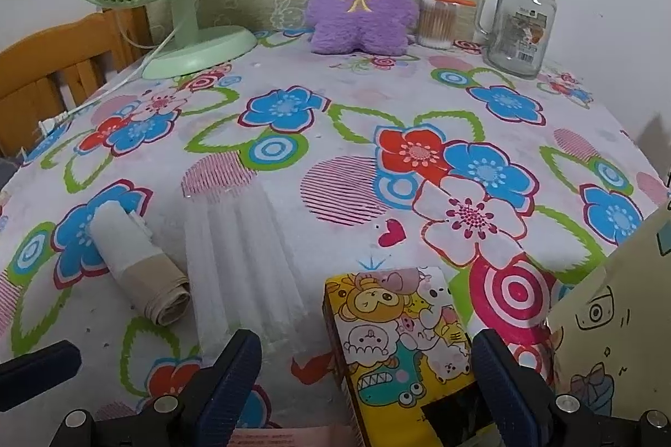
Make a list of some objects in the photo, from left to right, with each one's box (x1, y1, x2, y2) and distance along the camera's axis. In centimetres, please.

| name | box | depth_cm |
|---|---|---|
| rolled white cloth | [89, 201, 190, 326] | 13.5 |
| clear plastic bag | [185, 179, 347, 427] | 16.1 |

